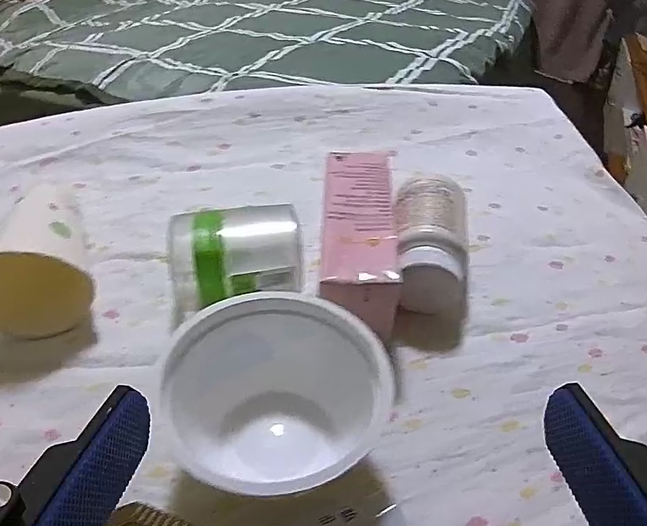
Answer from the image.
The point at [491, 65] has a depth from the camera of 46 in.
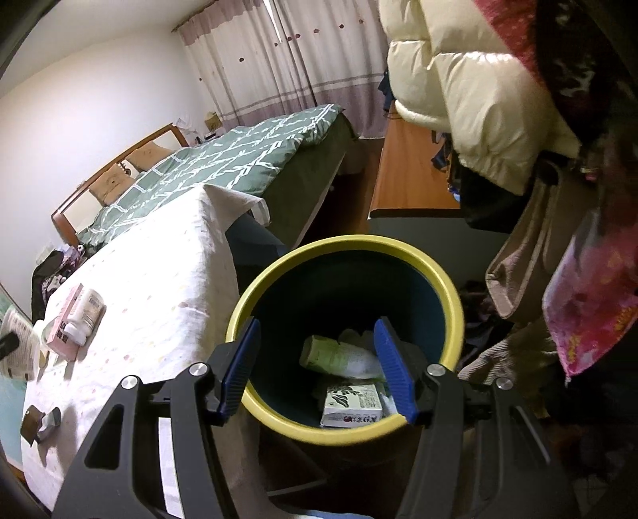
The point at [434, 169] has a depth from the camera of 25 in.
